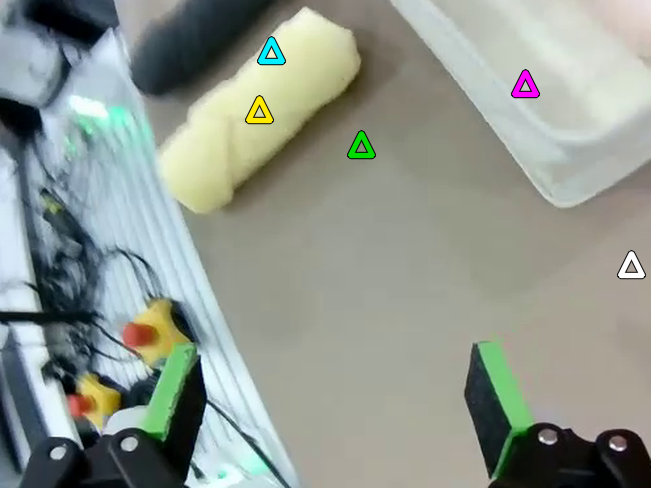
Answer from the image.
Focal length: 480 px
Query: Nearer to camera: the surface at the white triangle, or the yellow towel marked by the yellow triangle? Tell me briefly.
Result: I'd say the surface at the white triangle.
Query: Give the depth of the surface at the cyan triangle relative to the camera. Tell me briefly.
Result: About 0.383 m.
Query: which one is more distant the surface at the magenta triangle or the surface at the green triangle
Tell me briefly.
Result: That's the surface at the green triangle.
